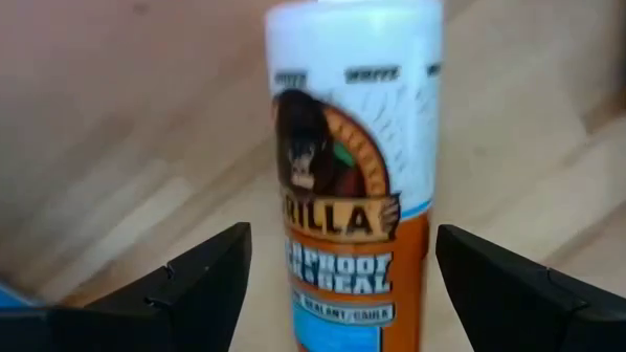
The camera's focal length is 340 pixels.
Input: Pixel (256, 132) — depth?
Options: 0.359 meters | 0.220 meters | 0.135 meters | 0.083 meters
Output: 0.135 meters
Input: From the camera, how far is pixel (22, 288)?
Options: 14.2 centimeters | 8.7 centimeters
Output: 14.2 centimeters
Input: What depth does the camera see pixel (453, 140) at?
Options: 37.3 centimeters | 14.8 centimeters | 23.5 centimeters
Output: 14.8 centimeters
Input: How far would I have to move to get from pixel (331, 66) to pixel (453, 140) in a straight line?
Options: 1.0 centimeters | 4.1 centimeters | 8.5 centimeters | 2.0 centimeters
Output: 8.5 centimeters
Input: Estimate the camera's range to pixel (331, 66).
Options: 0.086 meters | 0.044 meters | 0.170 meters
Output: 0.086 meters
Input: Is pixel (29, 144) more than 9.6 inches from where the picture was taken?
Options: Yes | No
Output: No
